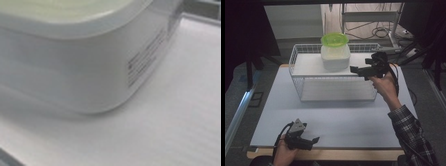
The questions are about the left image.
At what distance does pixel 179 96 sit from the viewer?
196 mm

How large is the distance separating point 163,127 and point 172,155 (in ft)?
0.05

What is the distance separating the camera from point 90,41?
14.6 cm

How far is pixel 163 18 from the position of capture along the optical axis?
0.618ft

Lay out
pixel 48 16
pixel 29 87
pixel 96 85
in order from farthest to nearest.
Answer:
pixel 29 87 → pixel 96 85 → pixel 48 16

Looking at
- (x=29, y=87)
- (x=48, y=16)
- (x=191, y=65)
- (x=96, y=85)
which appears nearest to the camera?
(x=48, y=16)

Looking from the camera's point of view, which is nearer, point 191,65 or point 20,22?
point 20,22

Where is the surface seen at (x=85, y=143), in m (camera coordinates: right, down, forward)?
(-0.013, 0.030, 0.175)

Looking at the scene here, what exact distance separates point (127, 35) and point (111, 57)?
0.039 ft

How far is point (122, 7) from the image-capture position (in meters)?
0.15

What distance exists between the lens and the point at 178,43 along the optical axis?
230 mm

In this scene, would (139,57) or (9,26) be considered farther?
(139,57)

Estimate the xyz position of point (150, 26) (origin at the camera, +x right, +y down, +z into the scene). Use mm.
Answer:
(18, -27, 175)

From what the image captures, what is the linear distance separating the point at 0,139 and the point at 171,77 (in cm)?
10.0

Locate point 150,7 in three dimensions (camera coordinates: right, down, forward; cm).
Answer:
(1.7, -3.4, 16.6)

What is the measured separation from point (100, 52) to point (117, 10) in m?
0.02

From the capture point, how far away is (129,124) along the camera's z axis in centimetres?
18.3

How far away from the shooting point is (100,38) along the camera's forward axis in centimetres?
14.7

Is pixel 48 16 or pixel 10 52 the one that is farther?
pixel 10 52

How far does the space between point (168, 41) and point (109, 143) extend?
0.07 metres

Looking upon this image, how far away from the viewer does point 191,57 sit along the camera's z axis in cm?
21.9

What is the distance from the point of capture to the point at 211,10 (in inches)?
68.92

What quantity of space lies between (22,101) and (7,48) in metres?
0.04
